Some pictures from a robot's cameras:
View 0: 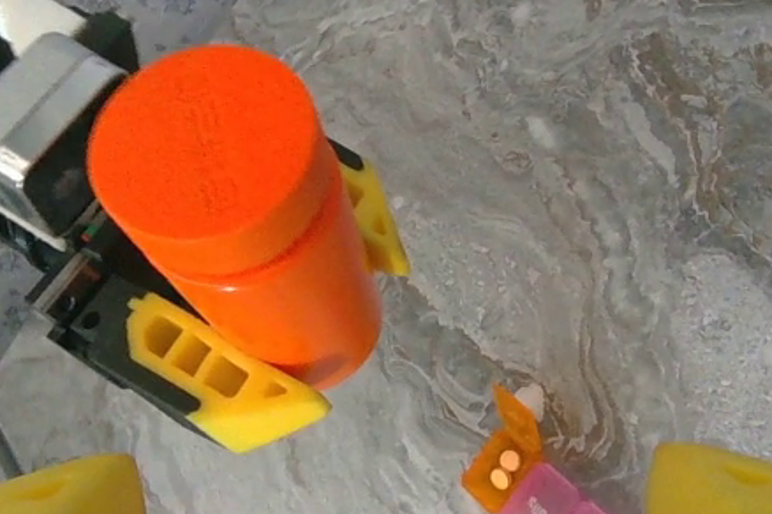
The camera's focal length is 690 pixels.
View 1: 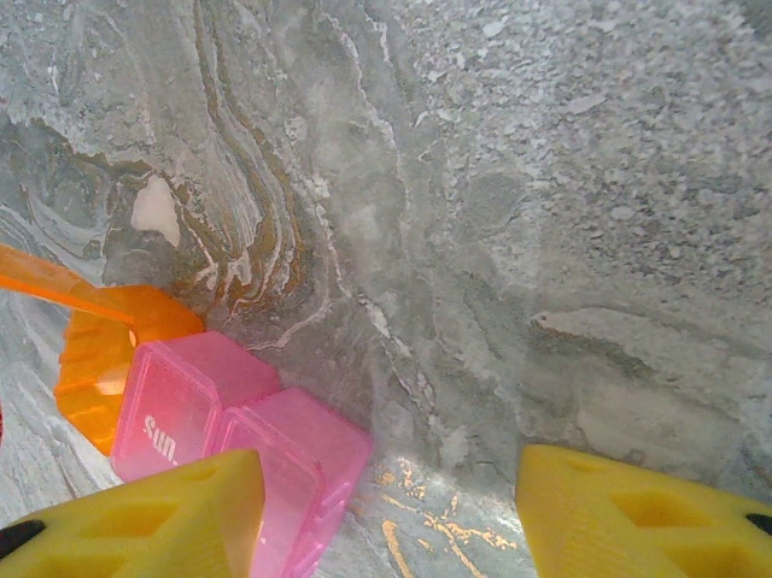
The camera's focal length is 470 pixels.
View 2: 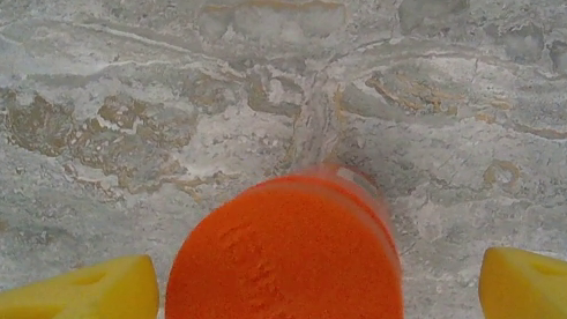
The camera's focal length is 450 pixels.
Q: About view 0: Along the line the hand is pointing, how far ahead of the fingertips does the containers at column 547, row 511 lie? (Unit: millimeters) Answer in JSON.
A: {"value_mm": 174}
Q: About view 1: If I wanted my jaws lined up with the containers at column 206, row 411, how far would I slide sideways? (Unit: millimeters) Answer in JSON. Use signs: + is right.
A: {"right_mm": -40}
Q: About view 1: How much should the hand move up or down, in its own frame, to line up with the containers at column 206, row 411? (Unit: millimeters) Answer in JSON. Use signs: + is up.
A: {"up_mm": 6}
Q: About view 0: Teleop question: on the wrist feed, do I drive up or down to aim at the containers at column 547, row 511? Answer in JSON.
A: {"value": "down"}
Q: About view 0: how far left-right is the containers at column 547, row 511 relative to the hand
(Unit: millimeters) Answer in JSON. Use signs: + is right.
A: {"right_mm": 78}
